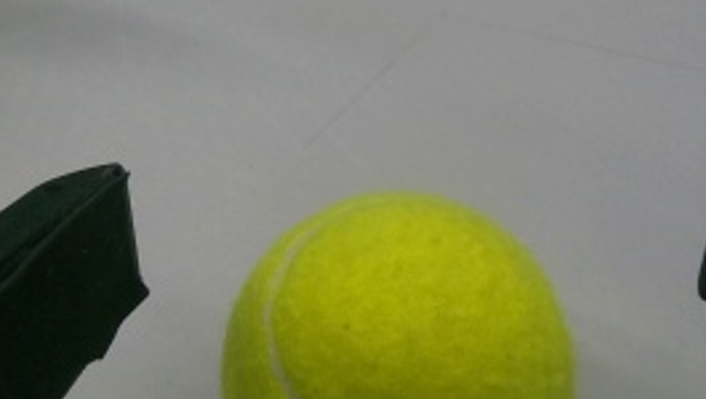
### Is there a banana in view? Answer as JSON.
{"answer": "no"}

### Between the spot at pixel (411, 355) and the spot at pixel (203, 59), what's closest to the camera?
the spot at pixel (411, 355)

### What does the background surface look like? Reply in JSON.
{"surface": "plain, smooth, light grey"}

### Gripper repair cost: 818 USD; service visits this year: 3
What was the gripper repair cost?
The gripper repair cost was 818 USD.

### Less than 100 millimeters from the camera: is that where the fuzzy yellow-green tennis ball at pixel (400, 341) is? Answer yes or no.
yes

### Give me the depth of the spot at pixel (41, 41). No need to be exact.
about 288 millimeters

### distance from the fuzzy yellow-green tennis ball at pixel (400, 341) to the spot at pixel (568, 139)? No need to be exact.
about 165 millimeters

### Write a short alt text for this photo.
A bright yellow-green tennis ball sits in front of a plain grey surface, with dark gripper parts at the edges.

